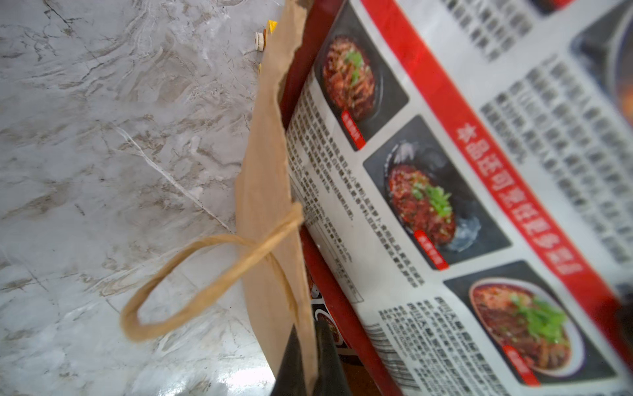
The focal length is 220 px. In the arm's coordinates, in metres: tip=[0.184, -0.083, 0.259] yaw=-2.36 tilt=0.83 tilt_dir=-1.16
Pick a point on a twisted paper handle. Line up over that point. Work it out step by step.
Twisted paper handle: pixel (139, 332)
Going straight down, the gripper lands at: (248, 293)
Error right in the picture ≈ -0.124 m
Error up in the picture ≈ -0.037 m
Picture right, in the arm's axes = (cos(yaw), sin(yaw)) = (cos(-2.36), sin(-2.36)) = (-0.710, -0.704)
Picture up, in the arm's axes = (-sin(yaw), cos(yaw)) = (0.704, -0.710)
Move = error right · picture right + error up · picture up = -0.124 · (-0.710, -0.704) + (-0.037) · (0.704, -0.710) = (0.062, 0.114) m
New position = tip + move = (0.184, -0.083) + (0.062, 0.114) = (0.246, 0.031) m
Length of the move = √(0.062² + 0.114²) = 0.130 m
Lined up already (within 0.02 m)? 0.130 ≥ 0.02, so no
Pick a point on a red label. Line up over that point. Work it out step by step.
Red label: pixel (350, 125)
Going straight down, the gripper lands at: (248, 293)
Error right in the picture ≈ -0.004 m
Error up in the picture ≈ 0.065 m
Picture right, in the arm's axes = (cos(yaw), sin(yaw)) = (cos(-2.36), sin(-2.36)) = (-0.710, -0.704)
Picture up, in the arm's axes = (-sin(yaw), cos(yaw)) = (0.704, -0.710)
Move = error right · picture right + error up · picture up = -0.004 · (-0.710, -0.704) + 0.065 · (0.704, -0.710) = (0.049, -0.043) m
New position = tip + move = (0.184, -0.083) + (0.049, -0.043) = (0.233, -0.126) m
Length of the move = √(0.049² + (-0.043)²) = 0.065 m
Lined up already (within 0.02 m)? 0.065 ≥ 0.02, so no
